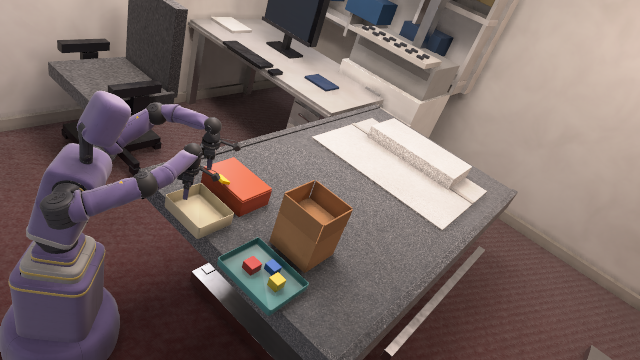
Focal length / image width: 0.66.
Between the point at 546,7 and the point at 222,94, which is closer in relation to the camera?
the point at 546,7

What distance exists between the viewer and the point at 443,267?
1.89 m

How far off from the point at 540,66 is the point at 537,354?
2126 millimetres

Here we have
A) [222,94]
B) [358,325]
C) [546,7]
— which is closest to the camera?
[358,325]

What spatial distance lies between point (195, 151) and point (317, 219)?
519 mm

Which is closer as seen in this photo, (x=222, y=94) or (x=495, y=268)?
(x=495, y=268)

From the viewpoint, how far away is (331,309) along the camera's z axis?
1.53 m

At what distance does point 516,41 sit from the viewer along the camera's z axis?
3415mm

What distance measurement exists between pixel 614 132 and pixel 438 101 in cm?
128.9

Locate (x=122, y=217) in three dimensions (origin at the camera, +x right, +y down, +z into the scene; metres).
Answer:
(-1.175, 0.223, 2.549)

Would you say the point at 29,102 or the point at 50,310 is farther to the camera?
the point at 29,102

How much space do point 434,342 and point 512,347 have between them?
0.55 metres

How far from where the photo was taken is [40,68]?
9.245 feet

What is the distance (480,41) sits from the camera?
3.29 m

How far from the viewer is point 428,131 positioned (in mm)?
3663

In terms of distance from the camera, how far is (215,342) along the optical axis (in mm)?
2084

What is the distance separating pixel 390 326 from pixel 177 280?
1.24m

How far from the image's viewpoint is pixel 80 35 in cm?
288.8

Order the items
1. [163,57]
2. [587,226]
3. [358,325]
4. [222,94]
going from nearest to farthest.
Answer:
[358,325] < [163,57] < [587,226] < [222,94]

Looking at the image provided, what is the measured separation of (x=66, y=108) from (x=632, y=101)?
13.327ft

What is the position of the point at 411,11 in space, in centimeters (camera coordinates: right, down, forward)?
(79.7, -146.7, 373.2)

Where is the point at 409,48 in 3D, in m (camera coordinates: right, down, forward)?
(0.660, -0.970, 3.160)

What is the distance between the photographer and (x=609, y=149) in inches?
126.81
